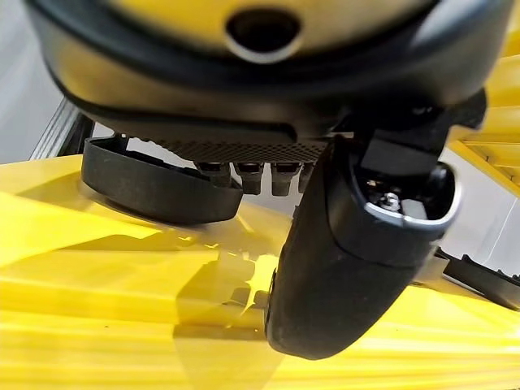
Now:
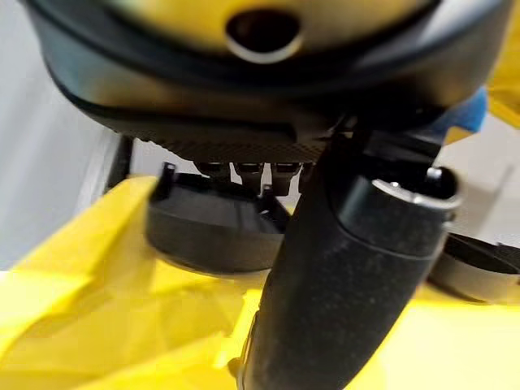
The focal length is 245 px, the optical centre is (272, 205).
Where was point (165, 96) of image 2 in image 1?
on the gripper
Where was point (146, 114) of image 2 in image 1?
on the gripper
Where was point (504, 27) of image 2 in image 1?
on the gripper
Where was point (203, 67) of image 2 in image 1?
on the gripper
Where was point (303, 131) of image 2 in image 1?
on the gripper
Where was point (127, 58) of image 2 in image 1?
on the gripper
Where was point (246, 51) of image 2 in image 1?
on the gripper
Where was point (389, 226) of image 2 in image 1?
on the gripper
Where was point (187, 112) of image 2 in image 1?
on the gripper
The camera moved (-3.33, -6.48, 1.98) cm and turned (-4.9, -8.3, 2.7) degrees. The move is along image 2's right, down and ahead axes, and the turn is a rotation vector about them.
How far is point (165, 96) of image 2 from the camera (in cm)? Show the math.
In image 1: it moves with the camera, so can't triangulate
Estimated depth ≈ 5.5 cm
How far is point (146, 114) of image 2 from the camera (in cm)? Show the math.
In image 1: it moves with the camera, so can't triangulate
Estimated depth ≈ 6.1 cm
